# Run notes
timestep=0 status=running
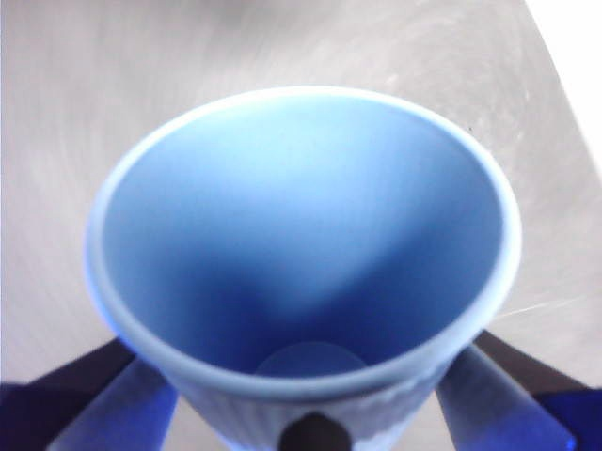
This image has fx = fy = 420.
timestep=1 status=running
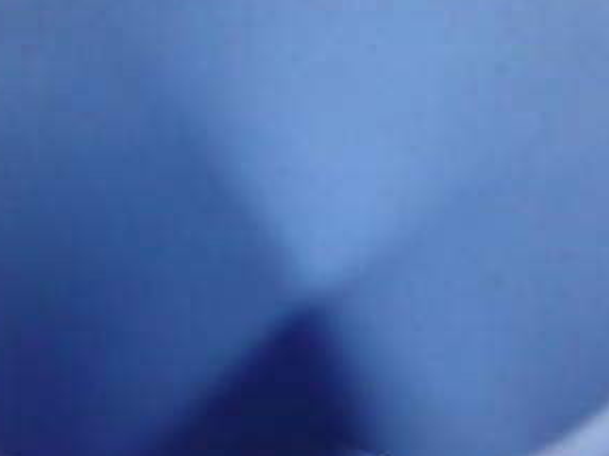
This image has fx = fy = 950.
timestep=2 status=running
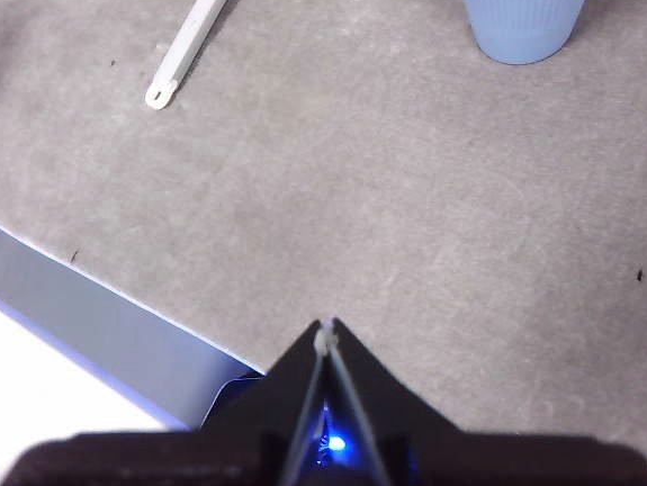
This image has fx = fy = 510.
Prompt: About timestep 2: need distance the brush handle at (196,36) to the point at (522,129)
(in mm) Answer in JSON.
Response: {"answer_mm": 243}

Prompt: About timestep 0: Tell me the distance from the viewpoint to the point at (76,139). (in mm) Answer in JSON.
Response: {"answer_mm": 231}

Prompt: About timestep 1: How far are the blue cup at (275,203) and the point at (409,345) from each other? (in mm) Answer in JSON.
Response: {"answer_mm": 29}

